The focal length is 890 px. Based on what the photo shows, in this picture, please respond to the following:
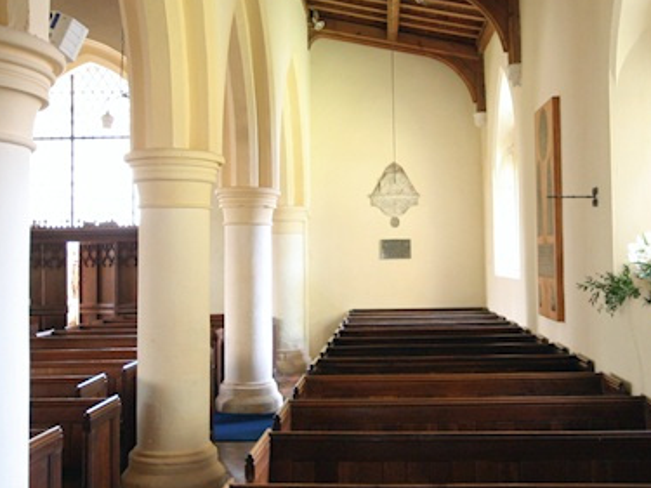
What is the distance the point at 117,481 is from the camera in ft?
16.0

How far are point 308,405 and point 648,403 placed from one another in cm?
183

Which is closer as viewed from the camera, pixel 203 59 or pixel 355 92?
pixel 203 59

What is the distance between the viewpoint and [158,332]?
5.68 metres

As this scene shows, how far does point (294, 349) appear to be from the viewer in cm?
1196

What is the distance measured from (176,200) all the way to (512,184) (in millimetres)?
6575

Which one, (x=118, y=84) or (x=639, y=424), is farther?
(x=118, y=84)

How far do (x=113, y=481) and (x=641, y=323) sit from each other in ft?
10.2

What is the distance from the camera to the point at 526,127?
9168 millimetres

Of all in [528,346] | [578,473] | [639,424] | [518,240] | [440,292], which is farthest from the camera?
[440,292]

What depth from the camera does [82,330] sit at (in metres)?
9.34

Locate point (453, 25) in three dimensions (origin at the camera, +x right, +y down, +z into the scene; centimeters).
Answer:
(169, -289, 1182)

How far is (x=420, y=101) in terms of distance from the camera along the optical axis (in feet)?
44.4

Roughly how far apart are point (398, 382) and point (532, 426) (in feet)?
3.11

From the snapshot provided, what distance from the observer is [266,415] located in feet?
28.3

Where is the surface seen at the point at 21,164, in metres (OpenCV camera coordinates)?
(-0.95, -0.25, 2.75)

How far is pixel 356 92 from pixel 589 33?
765 centimetres

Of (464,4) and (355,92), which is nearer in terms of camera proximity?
(464,4)

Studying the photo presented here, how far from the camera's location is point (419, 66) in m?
13.5

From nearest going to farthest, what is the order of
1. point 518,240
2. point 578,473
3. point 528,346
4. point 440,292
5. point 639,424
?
1. point 578,473
2. point 639,424
3. point 528,346
4. point 518,240
5. point 440,292

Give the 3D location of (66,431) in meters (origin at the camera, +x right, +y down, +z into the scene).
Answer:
(-1.30, 0.94, 4.47)

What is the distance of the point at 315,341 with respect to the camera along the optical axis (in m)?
13.7

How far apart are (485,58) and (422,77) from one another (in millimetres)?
1396
